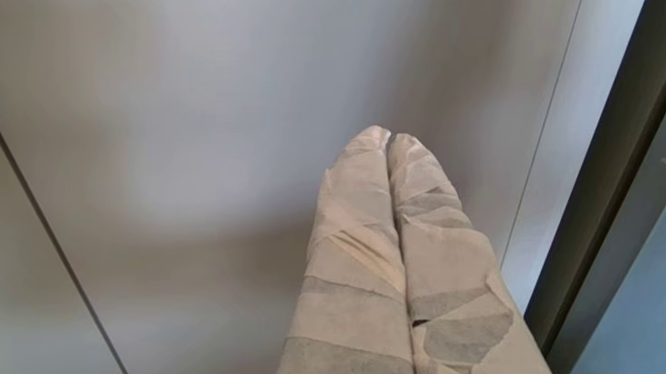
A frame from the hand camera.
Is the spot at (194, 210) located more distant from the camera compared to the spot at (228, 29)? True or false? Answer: true
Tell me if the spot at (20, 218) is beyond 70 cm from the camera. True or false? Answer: false
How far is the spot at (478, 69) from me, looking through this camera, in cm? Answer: 51.7
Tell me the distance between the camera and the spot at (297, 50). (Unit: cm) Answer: 45.1
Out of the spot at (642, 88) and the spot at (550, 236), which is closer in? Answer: spot at (642, 88)
